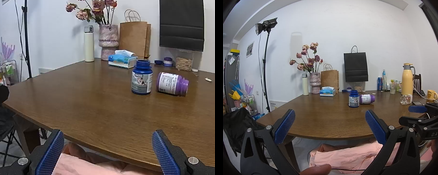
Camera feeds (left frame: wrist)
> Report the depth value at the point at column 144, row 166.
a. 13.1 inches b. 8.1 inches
b. 8.1 inches
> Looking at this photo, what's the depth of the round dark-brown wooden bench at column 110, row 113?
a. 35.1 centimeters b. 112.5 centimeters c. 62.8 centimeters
a. 35.1 centimeters
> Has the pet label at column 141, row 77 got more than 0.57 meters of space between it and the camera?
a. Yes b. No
b. No
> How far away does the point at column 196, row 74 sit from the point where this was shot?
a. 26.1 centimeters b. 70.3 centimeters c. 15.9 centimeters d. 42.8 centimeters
b. 70.3 centimeters
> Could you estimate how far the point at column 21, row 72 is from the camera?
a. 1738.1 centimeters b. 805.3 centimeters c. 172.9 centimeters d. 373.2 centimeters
c. 172.9 centimeters
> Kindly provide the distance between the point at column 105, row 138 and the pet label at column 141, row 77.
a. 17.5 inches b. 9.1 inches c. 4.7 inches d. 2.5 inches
b. 9.1 inches
